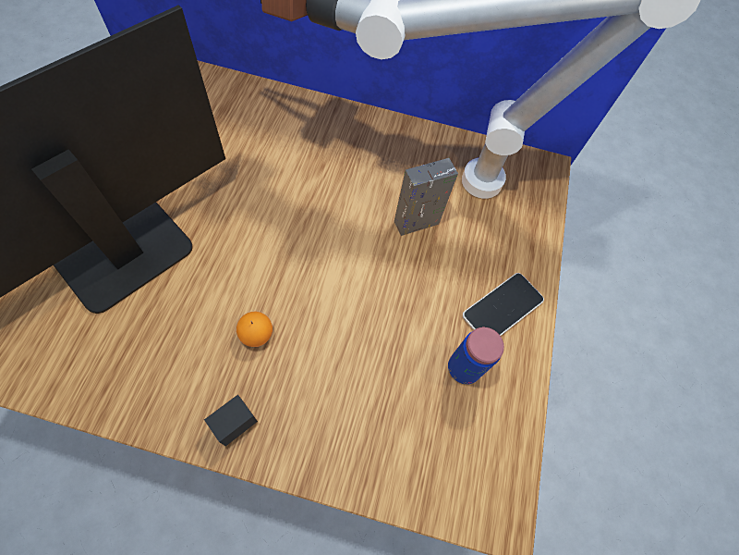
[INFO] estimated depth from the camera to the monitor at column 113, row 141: 72.8 cm
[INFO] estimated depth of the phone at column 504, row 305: 92.8 cm
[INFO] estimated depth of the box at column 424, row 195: 88.2 cm
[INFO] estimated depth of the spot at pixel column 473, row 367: 77.0 cm
